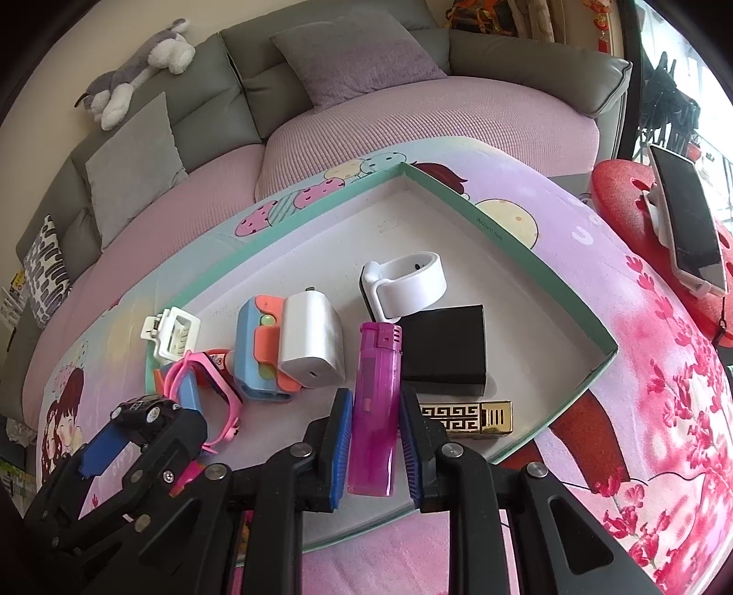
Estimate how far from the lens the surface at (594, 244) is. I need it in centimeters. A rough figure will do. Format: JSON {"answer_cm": 16}
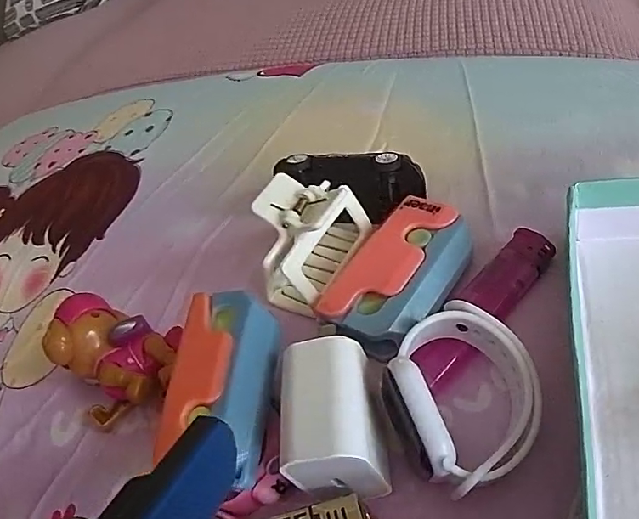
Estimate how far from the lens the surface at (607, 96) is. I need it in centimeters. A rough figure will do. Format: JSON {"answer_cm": 26}
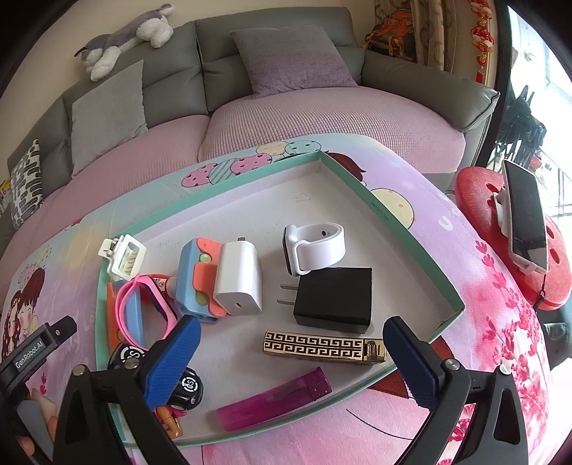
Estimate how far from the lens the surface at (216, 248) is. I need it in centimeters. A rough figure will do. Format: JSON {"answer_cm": 18}
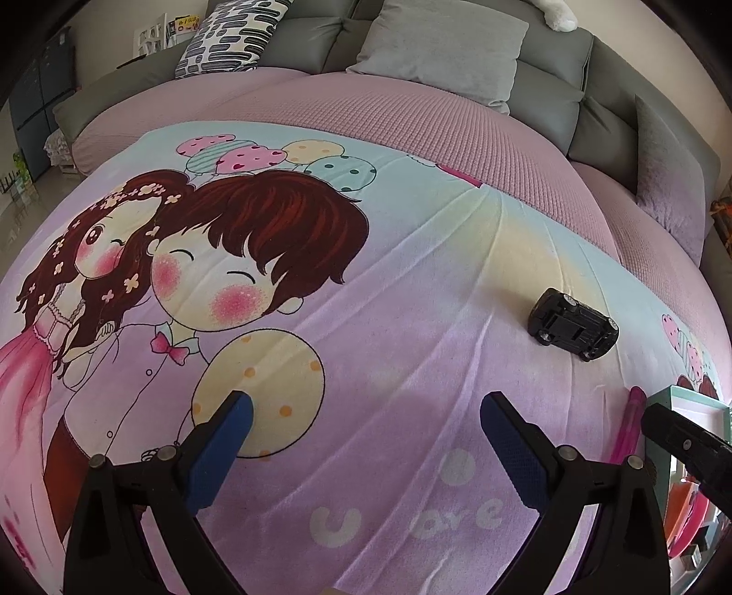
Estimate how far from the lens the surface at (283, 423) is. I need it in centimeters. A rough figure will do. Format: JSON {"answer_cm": 11}
